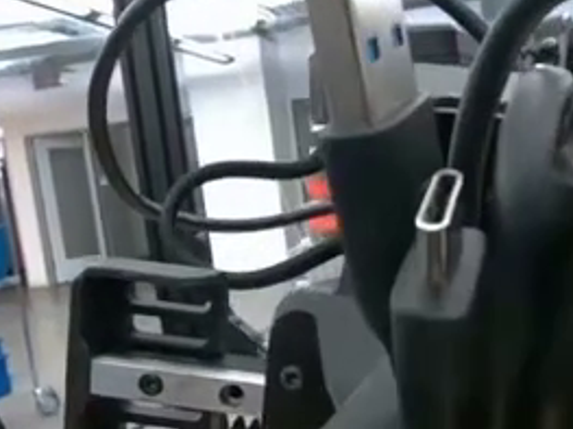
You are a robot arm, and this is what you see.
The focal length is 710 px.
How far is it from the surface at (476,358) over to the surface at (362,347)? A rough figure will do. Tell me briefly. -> ~84 millimetres
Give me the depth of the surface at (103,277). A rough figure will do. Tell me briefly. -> Maybe 189 millimetres.
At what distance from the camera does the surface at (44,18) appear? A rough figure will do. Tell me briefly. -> Maybe 4246 millimetres.
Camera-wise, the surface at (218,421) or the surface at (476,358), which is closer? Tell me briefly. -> Looks like the surface at (476,358).
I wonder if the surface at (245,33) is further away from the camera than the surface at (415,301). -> Yes.
